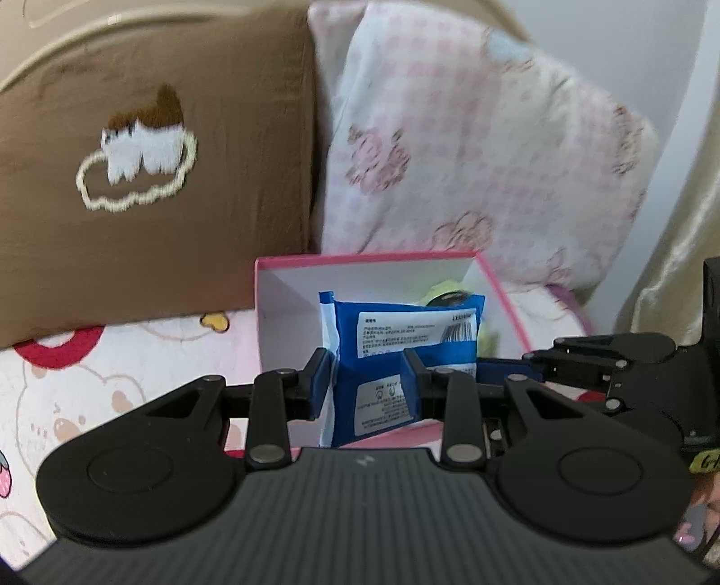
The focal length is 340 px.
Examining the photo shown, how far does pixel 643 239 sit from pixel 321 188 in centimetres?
92.3

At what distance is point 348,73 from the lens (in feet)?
1.053

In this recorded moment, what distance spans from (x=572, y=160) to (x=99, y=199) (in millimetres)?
615

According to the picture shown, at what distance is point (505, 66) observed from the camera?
1.018ft

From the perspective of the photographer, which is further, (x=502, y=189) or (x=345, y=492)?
(x=502, y=189)

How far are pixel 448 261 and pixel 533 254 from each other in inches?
7.21

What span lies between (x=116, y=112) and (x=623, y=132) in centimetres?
70.1

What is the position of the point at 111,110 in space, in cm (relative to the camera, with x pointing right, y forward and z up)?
(-27.0, 24.8, 17.9)

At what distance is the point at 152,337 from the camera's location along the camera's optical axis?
0.374 m

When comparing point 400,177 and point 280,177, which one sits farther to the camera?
point 400,177

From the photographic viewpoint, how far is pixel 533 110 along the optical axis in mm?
348

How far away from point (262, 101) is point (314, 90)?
7.6 centimetres

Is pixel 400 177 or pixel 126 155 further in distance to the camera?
pixel 400 177

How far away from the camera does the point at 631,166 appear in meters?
0.427

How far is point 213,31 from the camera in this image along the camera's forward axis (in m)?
0.254

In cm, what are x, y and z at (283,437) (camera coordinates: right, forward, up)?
(-1.7, 6.5, -3.4)

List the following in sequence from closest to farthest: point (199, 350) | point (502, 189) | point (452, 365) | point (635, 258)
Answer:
point (452, 365), point (199, 350), point (502, 189), point (635, 258)

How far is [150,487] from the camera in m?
0.044

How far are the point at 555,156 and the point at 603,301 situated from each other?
2.400 feet

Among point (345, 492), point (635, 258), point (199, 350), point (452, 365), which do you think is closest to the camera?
point (345, 492)

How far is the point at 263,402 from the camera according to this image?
81mm

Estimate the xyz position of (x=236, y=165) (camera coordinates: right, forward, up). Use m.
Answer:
(-0.129, 0.308, 0.113)

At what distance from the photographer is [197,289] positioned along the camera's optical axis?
0.375 metres
